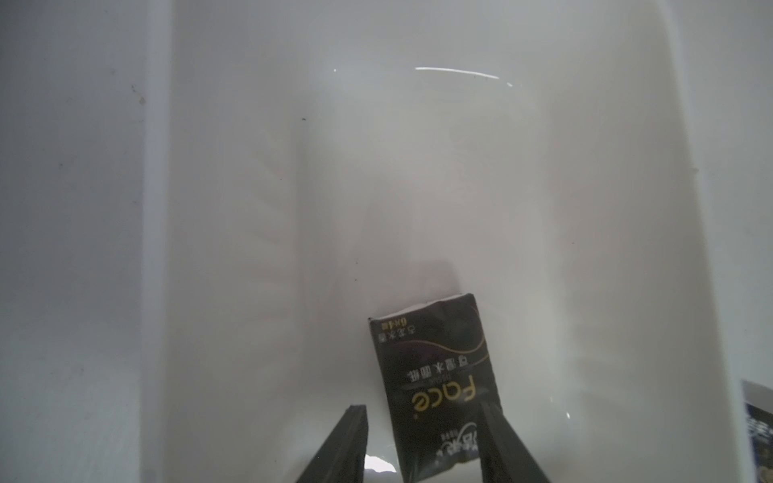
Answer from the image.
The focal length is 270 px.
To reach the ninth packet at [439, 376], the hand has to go right.
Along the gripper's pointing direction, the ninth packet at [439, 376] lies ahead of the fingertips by 24 mm.
